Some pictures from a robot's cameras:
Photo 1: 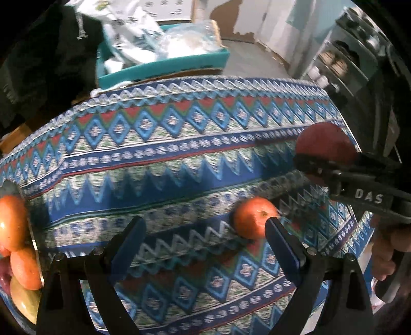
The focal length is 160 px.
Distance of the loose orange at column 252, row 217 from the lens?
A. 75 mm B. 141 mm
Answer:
B
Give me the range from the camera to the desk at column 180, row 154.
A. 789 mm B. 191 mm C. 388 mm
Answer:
B
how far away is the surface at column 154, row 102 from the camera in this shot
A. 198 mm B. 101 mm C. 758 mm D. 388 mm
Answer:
A
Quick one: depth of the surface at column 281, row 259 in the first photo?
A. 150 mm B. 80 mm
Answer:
B
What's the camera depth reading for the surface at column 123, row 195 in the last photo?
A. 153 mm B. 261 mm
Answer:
A
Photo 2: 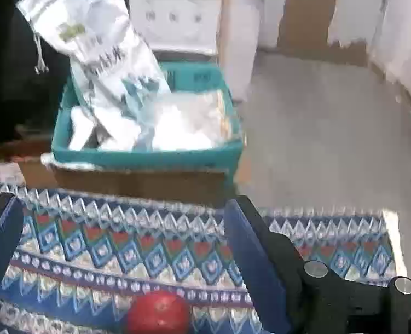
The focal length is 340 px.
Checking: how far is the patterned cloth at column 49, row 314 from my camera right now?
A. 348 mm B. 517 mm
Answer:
A
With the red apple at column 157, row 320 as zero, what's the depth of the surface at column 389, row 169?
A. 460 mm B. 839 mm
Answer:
B
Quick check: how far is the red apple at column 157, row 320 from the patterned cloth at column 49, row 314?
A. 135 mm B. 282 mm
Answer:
A
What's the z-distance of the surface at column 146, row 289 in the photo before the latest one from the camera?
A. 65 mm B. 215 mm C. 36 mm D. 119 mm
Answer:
D
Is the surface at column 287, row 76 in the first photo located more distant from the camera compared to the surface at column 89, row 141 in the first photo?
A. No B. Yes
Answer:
B
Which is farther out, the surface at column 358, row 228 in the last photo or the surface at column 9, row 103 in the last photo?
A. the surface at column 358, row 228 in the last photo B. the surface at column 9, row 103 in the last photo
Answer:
B
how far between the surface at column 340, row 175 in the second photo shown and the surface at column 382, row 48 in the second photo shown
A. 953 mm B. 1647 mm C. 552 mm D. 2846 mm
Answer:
A
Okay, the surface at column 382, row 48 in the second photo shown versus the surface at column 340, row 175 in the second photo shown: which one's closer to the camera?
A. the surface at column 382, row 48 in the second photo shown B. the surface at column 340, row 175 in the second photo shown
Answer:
B
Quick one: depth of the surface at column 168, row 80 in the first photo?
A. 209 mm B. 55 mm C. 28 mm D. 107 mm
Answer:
A
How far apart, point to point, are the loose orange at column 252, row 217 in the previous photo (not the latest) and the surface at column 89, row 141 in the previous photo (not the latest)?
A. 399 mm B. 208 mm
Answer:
B
